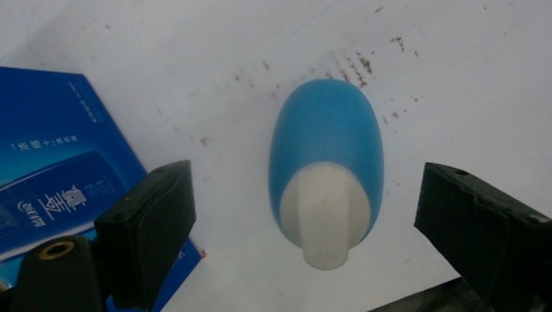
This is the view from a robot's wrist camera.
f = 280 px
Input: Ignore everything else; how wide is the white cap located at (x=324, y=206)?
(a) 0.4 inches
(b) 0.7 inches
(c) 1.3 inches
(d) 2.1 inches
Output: c
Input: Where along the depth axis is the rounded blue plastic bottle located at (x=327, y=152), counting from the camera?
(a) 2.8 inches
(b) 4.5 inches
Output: b
